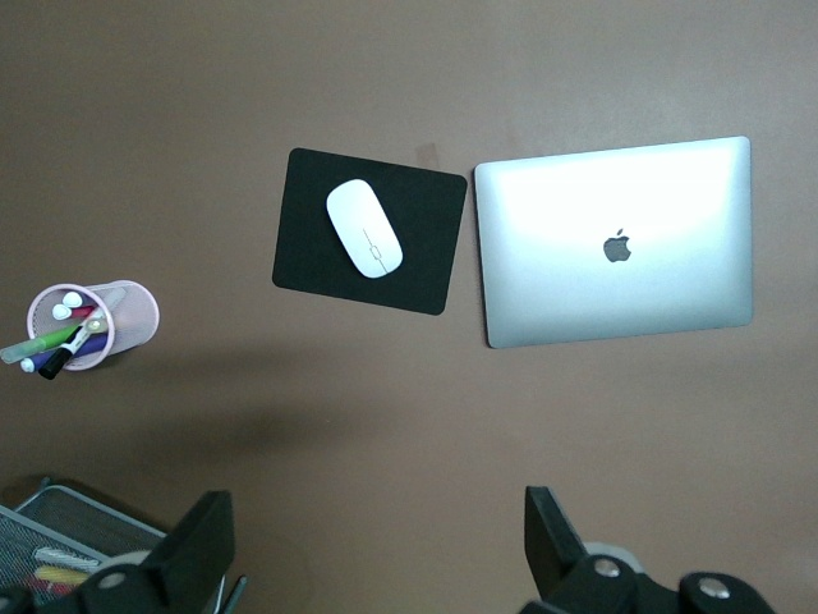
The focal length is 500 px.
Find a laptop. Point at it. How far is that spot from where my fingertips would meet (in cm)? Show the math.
Where the fingertips would meet: pixel (381, 499), depth ≈ 16.4 cm
Laptop: pixel (620, 242), depth ≈ 55.4 cm
Forward = object depth − fingertip depth = 55.4 − 16.4 = 39.0 cm
Right of the fingertips ≈ 24.3 cm
Down from the fingertips ≈ -14.1 cm
Total distance = √(forward² + right² + down²) = √(39.0² + 24.3² + (-14.1)²) = 48.1 cm
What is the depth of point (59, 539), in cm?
47.3
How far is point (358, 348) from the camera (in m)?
0.59
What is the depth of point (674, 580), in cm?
61.2
